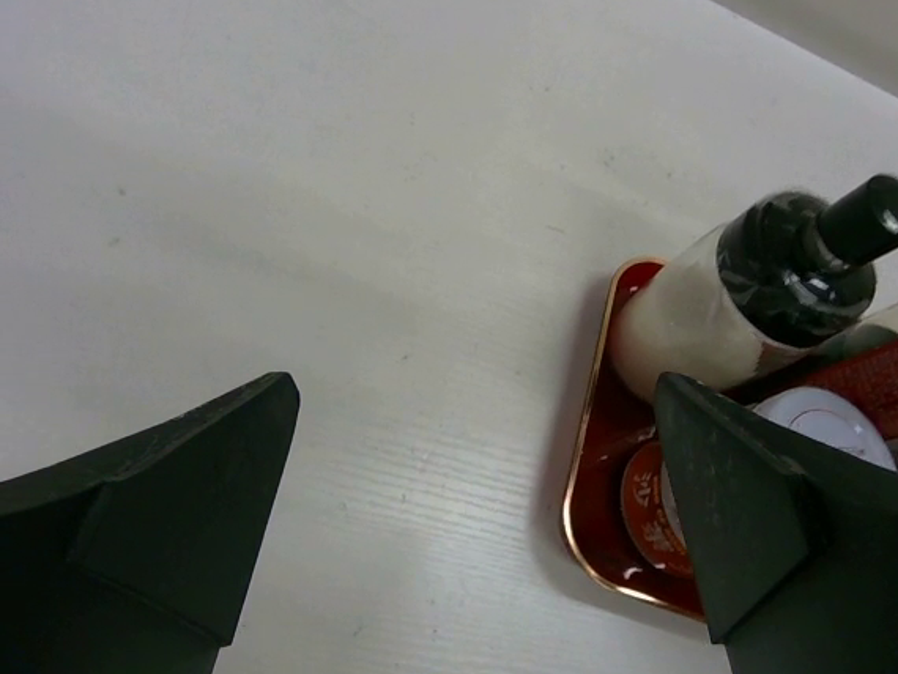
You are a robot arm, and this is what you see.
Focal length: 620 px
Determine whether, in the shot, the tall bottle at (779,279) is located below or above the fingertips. Above.
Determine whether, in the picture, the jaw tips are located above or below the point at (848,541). Above.
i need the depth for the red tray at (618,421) Approximately 29.6 cm.
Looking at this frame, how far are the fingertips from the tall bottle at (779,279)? Approximately 13.1 cm.
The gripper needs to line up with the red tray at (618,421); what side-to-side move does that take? 6.5 cm to the right.
